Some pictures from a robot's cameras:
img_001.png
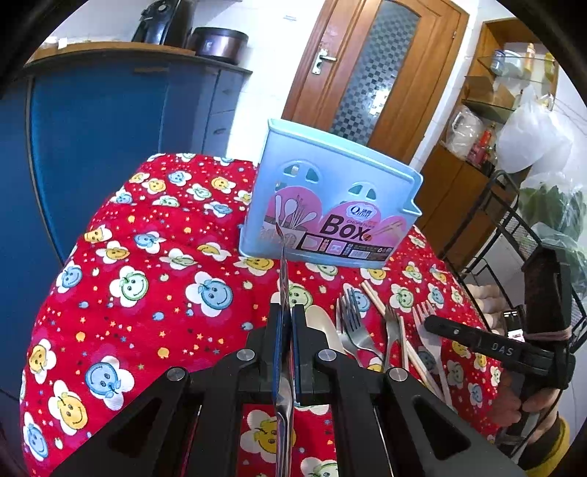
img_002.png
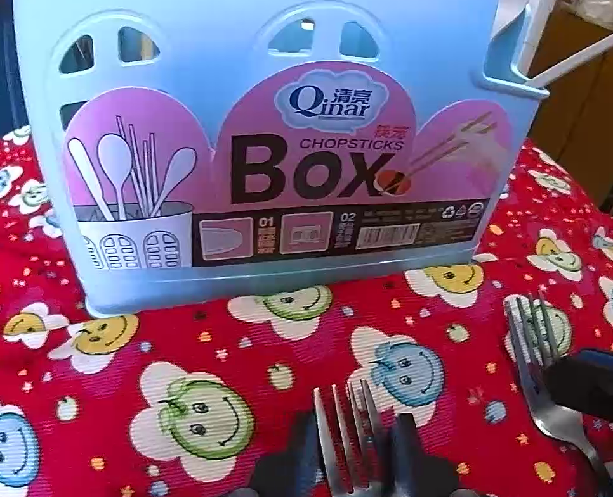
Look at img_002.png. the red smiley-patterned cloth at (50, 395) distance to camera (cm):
11
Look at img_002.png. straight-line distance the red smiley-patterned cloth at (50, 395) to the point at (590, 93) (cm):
111
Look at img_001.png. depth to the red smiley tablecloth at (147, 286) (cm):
16
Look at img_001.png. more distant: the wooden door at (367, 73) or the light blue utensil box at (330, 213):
wooden door
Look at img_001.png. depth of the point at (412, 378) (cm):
6
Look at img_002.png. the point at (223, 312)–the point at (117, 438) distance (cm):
6
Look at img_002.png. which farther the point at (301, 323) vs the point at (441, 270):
point at (441, 270)
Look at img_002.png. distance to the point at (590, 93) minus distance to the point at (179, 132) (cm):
64
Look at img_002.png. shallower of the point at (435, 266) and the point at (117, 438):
point at (117, 438)
